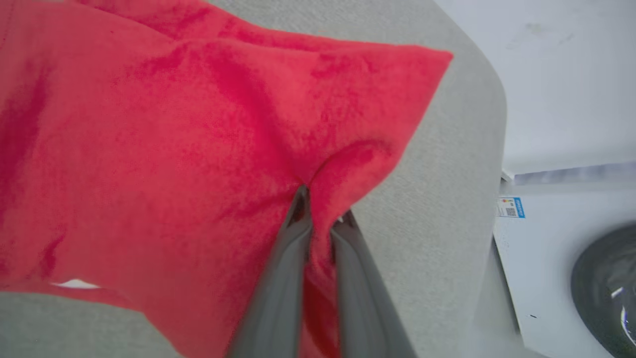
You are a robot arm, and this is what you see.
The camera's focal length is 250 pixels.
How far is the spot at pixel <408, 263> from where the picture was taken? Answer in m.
0.225
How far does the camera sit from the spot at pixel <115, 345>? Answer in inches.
5.4
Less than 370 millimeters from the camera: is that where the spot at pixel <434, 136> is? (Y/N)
Y
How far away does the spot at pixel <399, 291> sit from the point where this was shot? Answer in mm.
219
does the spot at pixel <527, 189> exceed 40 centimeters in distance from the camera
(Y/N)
Y
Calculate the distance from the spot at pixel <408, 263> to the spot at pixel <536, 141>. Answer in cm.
71.8
